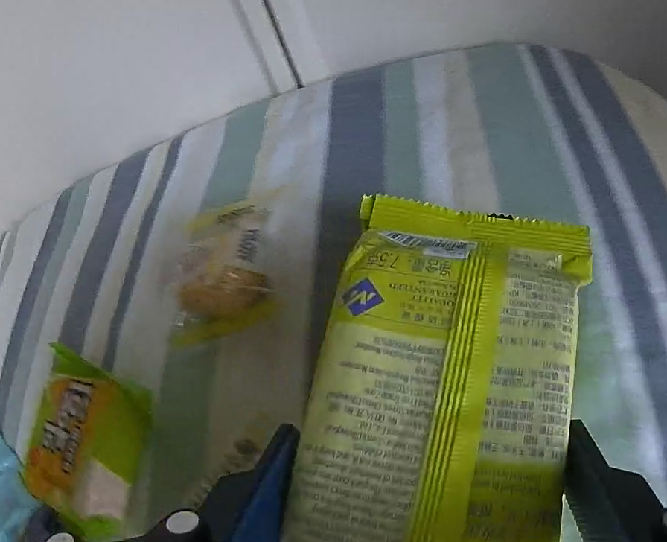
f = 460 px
<question>From the camera's point of view, is the spot at pixel [433, 247] or the large yellow-green packet at pixel [448, 401] farther away?</question>
<answer>spot at pixel [433, 247]</answer>
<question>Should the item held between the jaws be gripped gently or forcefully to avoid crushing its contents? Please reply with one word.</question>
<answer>Gently</answer>
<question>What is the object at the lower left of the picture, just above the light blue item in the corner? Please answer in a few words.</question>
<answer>A small green and orange snack packet</answer>
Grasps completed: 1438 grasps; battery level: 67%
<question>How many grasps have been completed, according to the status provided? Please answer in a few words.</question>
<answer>1438 grasps</answer>
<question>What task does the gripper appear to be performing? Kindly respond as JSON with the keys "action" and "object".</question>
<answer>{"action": "grasping", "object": "packaged item"}</answer>
